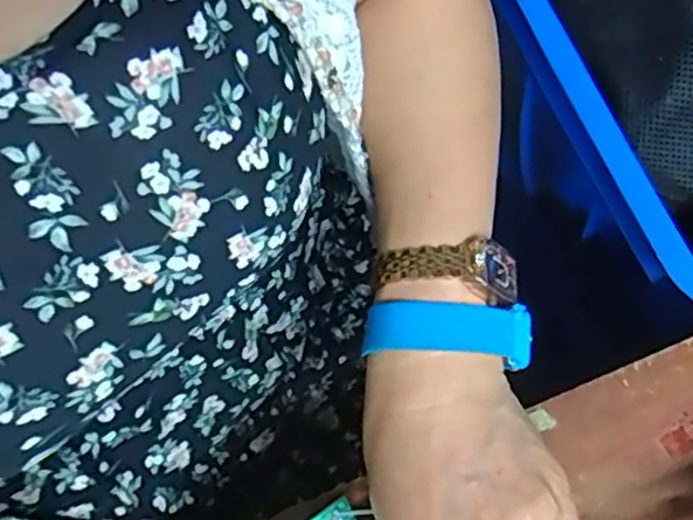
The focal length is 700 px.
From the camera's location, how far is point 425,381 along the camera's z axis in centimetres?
27.4

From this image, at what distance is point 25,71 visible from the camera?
7.98 inches

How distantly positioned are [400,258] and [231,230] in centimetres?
7.6

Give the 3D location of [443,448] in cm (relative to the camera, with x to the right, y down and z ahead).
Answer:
(3.8, 7.0, 26.2)

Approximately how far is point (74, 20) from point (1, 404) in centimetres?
11.2

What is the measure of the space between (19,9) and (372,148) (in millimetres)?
164

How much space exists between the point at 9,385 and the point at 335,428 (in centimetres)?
23.2

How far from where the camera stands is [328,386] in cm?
44.2

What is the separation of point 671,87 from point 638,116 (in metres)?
0.029

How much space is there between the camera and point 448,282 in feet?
0.945

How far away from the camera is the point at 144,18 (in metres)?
0.213

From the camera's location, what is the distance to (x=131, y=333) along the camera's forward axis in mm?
250

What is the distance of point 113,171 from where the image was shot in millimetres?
226

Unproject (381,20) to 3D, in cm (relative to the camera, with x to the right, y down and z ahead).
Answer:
(1.8, -11.2, 32.7)

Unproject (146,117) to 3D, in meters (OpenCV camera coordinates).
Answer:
(-0.055, -0.042, 0.223)

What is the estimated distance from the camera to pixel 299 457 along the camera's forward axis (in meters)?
0.434

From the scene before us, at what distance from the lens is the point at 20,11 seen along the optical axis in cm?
19.8

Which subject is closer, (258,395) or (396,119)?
(396,119)

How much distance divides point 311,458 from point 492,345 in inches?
7.16
